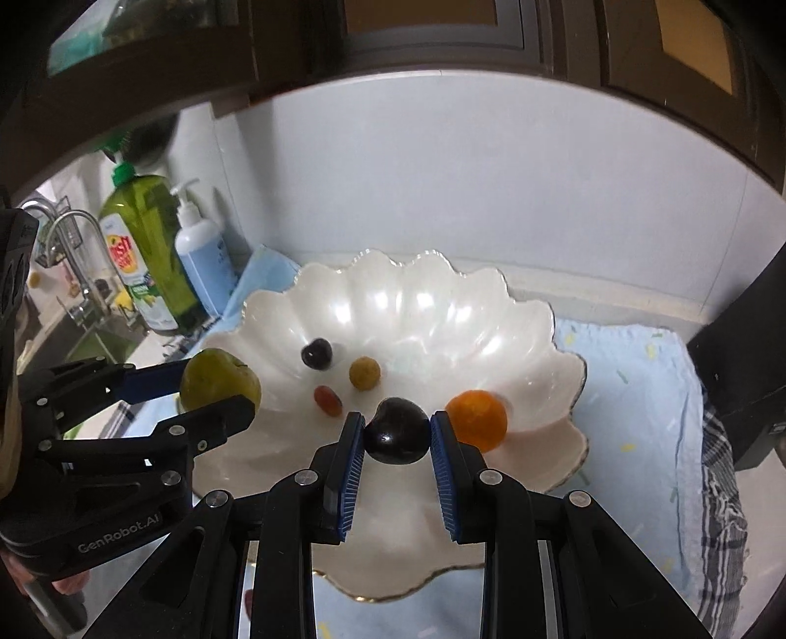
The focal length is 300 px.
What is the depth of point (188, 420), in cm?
9.9
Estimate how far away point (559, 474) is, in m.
0.129
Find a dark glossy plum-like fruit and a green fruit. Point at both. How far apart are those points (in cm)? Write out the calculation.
Dark glossy plum-like fruit: at (397, 435), depth ≈ 11.0 cm
Green fruit: at (214, 376), depth ≈ 13.4 cm
Difference in the image plane ≈ 9.5 cm
Depth difference = 13.4 − 11.0 = 2.4 cm
Distance = √(difference in the image plane² + depth difference²) = √(9.5² + 2.4²) = 9.8 cm
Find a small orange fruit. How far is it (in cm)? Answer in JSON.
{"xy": [479, 418], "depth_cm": 18.3}
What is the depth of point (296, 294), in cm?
28.0
